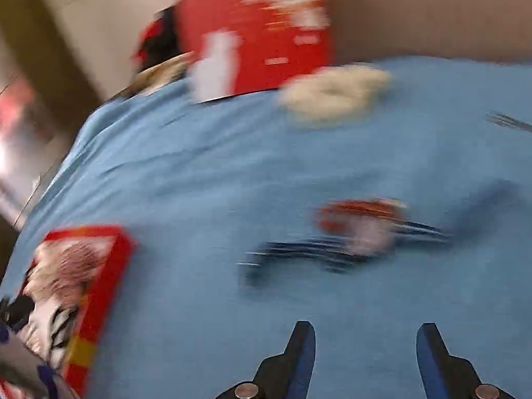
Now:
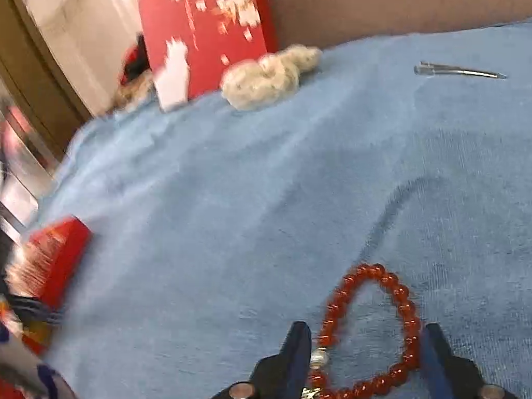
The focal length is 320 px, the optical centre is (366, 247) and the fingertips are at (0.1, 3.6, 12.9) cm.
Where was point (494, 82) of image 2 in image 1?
out of view
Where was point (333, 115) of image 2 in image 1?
[411, 153]
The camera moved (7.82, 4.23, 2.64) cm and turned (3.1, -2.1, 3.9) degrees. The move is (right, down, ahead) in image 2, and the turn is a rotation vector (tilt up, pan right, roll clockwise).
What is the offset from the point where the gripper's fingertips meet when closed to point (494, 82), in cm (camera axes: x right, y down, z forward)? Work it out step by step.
Match in image 1: out of view, so can't triangulate
Depth by eye ≈ 23.0 cm
Right of the camera ≈ 10.9 cm
Down from the camera ≈ -14.1 cm
From the fingertips = (right, down, depth) − fingertips = (10.9, -14.1, 23.0) − (0.1, 3.6, 12.9) = (10.8, -17.7, 10.1) cm
Is that point where the fingertips would close? no
